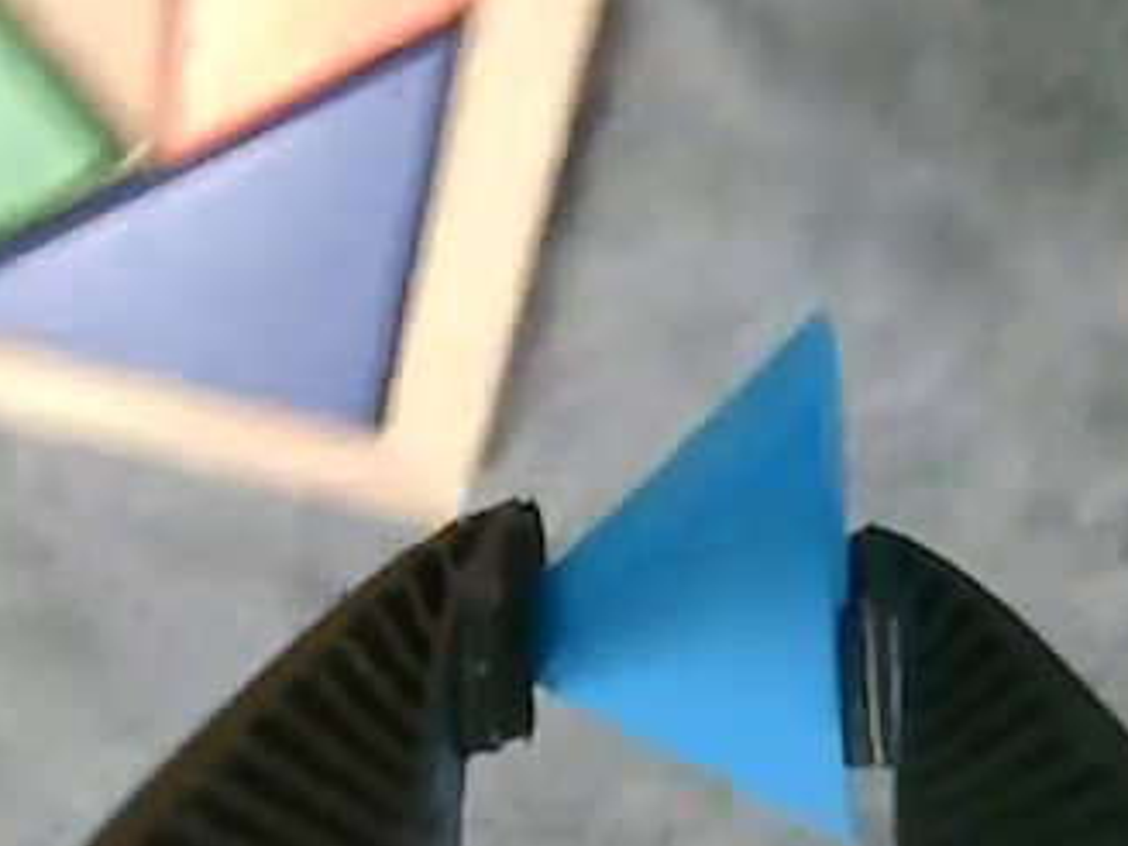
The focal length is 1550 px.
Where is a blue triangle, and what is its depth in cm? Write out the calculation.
Pixel: (245, 273)
Opposite edges: (187, 167), (302, 406)
Size in pixels = sqrt((302 - 187)^2 + (406 - 167)^2) = 265 px
True size: about 2.9 cm
Depth = focal length * true size / size in pixels = 1550 * 2.9 / 265 = 17.0 cm
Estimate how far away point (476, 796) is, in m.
0.211
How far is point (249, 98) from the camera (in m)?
0.147
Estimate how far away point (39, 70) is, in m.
0.146
